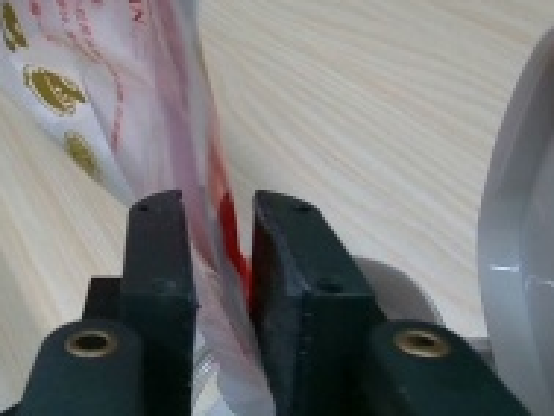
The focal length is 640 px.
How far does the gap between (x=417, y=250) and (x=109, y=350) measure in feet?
0.81

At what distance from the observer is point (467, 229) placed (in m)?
0.31

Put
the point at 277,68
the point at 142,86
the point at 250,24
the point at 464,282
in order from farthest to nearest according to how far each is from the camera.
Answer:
the point at 250,24 > the point at 277,68 > the point at 464,282 > the point at 142,86

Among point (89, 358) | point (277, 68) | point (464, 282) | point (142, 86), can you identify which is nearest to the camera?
point (89, 358)

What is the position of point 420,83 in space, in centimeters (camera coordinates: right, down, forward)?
(8.0, -7.1, 38.4)

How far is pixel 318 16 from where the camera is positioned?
44.3cm

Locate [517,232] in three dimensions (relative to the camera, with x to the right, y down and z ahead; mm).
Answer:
(53, 6, 154)

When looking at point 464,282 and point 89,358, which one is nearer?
point 89,358

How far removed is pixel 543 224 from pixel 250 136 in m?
0.24

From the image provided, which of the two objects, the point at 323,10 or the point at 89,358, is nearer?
the point at 89,358

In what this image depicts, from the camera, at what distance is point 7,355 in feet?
0.91

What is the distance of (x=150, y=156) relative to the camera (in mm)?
138

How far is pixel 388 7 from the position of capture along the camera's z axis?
441 mm

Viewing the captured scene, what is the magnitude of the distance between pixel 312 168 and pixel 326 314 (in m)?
0.27

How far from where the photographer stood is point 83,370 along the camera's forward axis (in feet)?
0.21

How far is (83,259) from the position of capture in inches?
12.28

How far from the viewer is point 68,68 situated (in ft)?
0.50

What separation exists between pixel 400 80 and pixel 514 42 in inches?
2.84

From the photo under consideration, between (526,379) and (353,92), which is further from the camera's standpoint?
(353,92)

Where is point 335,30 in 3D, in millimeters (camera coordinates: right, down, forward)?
(36, -116, 428)

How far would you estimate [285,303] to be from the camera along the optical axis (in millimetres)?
84

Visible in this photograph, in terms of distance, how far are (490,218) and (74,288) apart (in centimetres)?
20.8

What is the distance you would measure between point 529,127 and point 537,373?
50 millimetres
